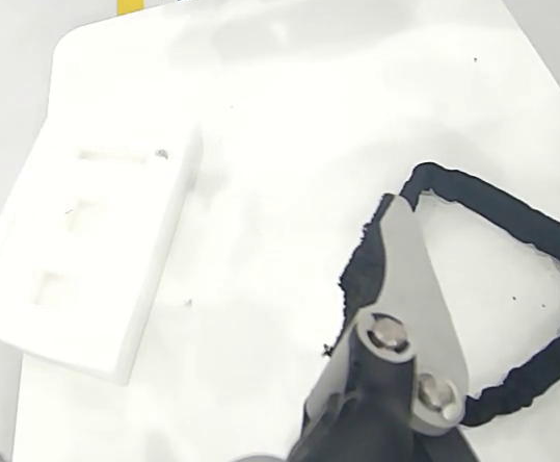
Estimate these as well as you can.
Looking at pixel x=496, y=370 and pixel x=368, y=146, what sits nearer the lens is pixel x=496, y=370.
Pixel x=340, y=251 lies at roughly 53.9 cm from the camera.
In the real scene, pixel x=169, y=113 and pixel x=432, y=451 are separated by 59.0 cm, point to point.
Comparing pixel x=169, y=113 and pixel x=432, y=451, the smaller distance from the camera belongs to pixel x=432, y=451.
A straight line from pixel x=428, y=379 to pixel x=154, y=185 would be 47.3 cm long.
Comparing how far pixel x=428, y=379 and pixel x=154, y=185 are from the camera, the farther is pixel x=154, y=185.
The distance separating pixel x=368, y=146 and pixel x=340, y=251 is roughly 13.0 cm.
